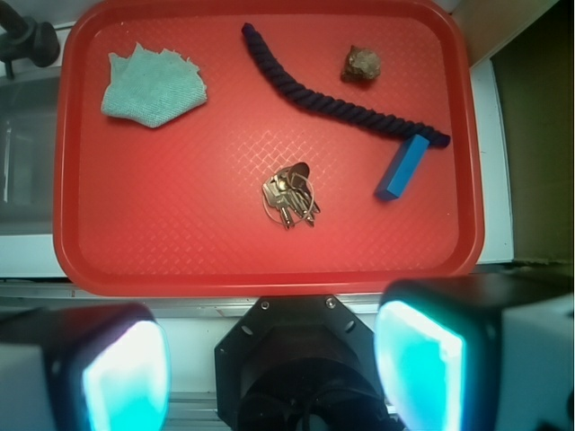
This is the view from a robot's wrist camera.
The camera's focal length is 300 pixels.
**Work out how far pixel (462, 30) is from the camera's viewpoint. [mm]**
291 mm

**Estimate the camera's range to pixel (257, 109). [mm]**
295 mm

**From the camera, how far is the rock (mm)?**
268 mm

